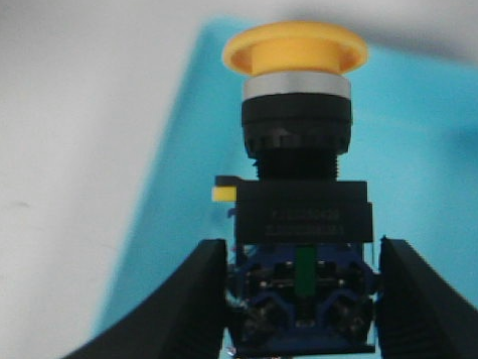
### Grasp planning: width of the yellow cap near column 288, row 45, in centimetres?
1.1 centimetres

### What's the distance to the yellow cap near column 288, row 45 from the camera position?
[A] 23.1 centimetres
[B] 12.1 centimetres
B

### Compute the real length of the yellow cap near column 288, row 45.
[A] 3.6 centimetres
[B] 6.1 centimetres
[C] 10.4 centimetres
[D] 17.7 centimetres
A

